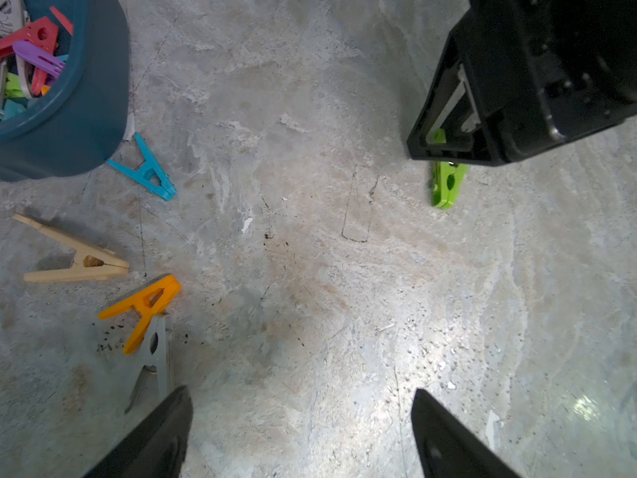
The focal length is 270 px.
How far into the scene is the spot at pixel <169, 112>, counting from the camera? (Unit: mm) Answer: 193 mm.
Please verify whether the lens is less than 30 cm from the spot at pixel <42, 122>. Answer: Yep.
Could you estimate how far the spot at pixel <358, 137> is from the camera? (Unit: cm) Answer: 20.6 cm.
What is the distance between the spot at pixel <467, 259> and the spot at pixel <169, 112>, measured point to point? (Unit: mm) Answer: 239 mm.
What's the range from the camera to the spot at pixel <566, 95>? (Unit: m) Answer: 0.108 m.
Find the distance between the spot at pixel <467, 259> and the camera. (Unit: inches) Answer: 7.8 in.
